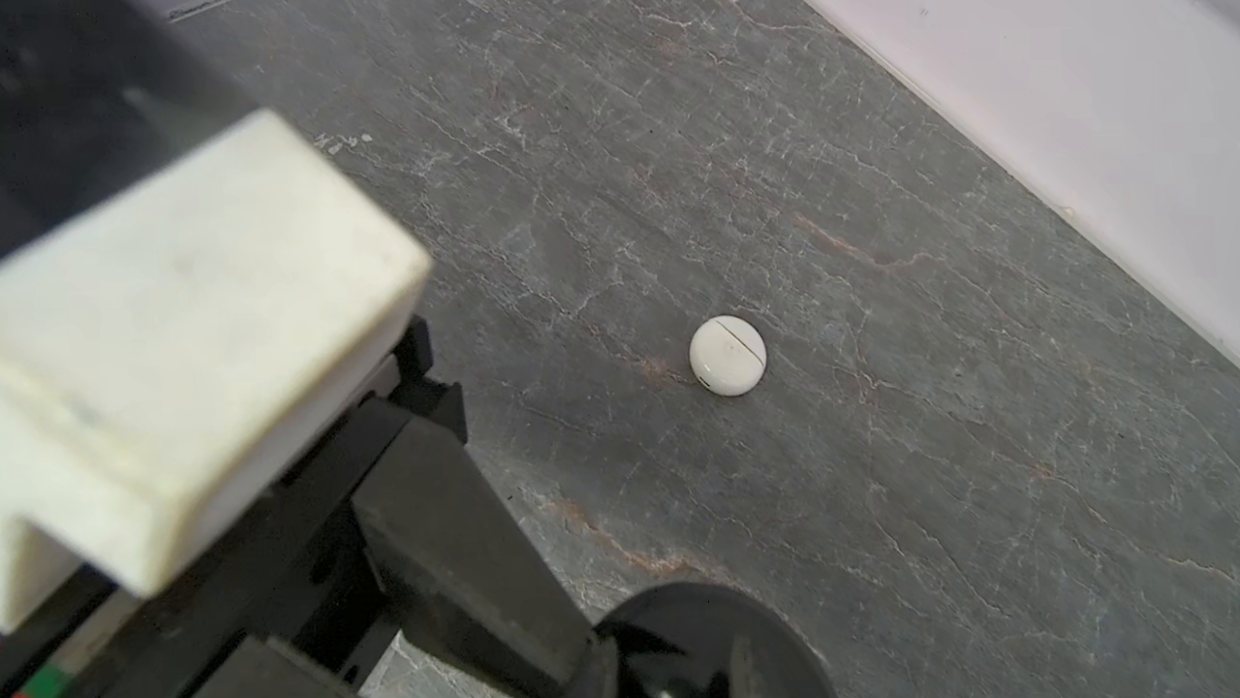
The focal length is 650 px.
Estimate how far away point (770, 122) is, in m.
0.54
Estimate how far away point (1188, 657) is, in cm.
40.1
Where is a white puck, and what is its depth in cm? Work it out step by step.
Pixel: (726, 345)
Edges: (704, 324), (752, 388)
Span in the image = sqrt((752 - 704)^2 + (388 - 324)^2) = 80 px
Real span ≈ 4.8 cm
Depth = focal length * real span / span in the image = 650 * 4.8 / 80 = 39.0 cm
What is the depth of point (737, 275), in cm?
46.8
